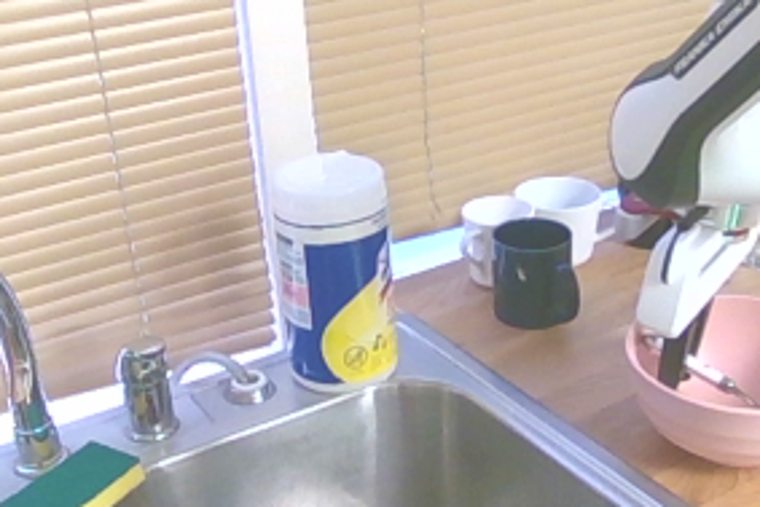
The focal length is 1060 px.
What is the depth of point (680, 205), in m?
0.726
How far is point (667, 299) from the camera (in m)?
0.816
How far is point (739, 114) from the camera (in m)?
0.647
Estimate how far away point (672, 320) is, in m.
0.818
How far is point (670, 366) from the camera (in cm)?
92.9
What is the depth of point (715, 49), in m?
0.638
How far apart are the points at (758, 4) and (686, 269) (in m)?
0.258
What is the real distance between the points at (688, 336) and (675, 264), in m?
0.118
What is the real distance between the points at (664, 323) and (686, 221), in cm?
8.1
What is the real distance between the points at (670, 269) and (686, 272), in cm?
1.2
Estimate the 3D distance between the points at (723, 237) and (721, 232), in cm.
0.7
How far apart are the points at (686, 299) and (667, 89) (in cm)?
20.3
